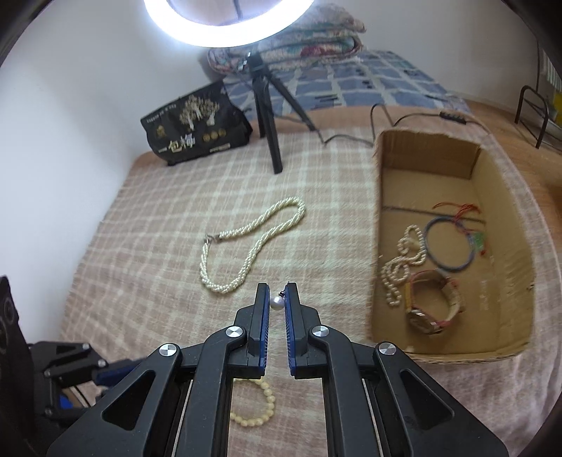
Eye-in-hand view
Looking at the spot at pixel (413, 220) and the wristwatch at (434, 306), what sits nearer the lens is the wristwatch at (434, 306).
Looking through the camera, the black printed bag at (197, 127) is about 15.4 inches away.
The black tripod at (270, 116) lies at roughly 12.0 inches from the camera.
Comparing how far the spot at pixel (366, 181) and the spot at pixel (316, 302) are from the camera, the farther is the spot at pixel (366, 181).
